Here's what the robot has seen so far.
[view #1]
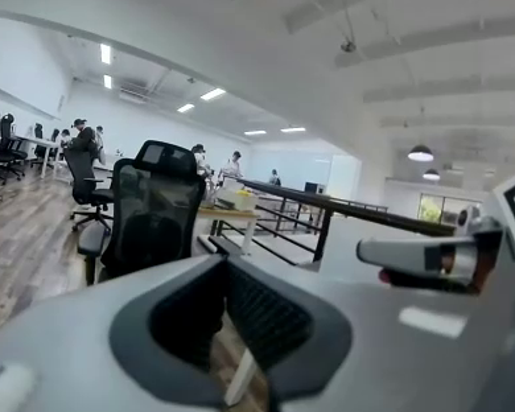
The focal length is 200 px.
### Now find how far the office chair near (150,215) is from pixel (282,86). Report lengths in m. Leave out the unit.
2.86

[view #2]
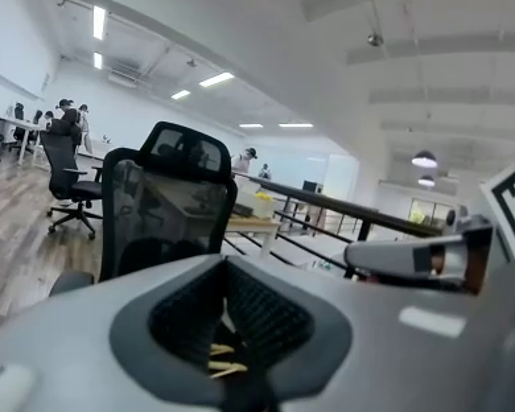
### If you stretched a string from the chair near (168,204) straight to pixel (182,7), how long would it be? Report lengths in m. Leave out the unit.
1.95

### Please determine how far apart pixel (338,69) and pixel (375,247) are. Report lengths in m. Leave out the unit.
4.28

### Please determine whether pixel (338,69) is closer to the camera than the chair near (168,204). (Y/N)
N.

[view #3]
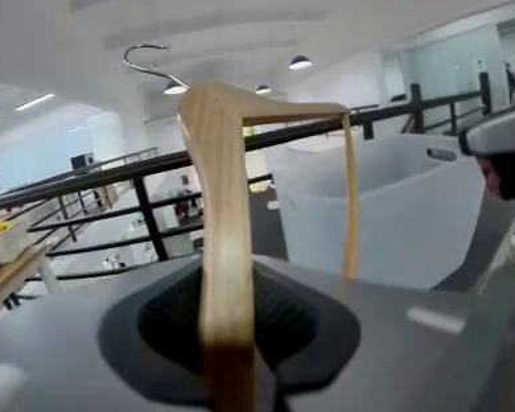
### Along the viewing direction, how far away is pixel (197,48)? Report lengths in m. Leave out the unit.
3.88

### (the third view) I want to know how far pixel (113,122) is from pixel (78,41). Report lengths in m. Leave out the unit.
2.33

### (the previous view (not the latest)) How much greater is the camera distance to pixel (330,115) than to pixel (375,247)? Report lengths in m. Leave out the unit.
3.23

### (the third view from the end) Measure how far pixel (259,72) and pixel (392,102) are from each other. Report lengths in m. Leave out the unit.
3.80

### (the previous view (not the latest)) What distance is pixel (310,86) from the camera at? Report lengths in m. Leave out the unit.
2.79

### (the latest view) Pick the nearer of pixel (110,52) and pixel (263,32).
pixel (110,52)

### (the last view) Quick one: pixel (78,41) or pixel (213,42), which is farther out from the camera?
pixel (213,42)

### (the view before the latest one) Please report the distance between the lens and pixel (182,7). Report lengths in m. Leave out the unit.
1.18

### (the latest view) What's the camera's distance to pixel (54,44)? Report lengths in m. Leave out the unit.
1.25

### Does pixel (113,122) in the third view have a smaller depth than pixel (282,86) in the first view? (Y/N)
N.

